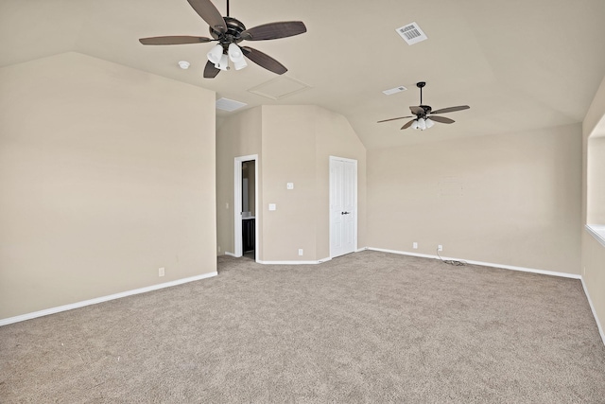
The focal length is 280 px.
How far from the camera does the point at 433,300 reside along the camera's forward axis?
3.53 meters

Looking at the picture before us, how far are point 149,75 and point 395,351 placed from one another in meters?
4.46

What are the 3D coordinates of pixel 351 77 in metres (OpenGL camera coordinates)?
(0.68, 1.75, -3.94)

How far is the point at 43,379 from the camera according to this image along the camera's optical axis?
80.0 inches

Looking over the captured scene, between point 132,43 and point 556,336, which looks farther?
point 132,43

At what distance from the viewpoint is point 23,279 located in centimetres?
300

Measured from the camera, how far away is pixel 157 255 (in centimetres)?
397

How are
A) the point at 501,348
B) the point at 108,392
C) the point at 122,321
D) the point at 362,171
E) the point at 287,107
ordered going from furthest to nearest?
the point at 362,171 > the point at 287,107 > the point at 122,321 > the point at 501,348 > the point at 108,392

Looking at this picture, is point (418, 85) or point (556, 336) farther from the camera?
point (418, 85)

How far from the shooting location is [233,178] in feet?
19.6

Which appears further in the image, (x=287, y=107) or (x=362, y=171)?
(x=362, y=171)

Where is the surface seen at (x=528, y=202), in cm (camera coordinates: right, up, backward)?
(386, -2, -478)

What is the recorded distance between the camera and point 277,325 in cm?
285

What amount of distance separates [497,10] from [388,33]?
924 mm

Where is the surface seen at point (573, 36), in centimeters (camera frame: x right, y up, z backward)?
(230, 141, -239)

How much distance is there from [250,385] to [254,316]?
3.69 ft

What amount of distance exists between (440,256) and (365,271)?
1921 mm

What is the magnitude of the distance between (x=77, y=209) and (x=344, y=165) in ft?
15.2

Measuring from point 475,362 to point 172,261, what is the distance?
381 centimetres

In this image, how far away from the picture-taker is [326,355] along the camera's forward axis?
2.32 m

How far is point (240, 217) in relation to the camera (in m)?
5.96

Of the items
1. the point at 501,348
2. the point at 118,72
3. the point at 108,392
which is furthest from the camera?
the point at 118,72

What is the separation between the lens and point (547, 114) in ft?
14.1
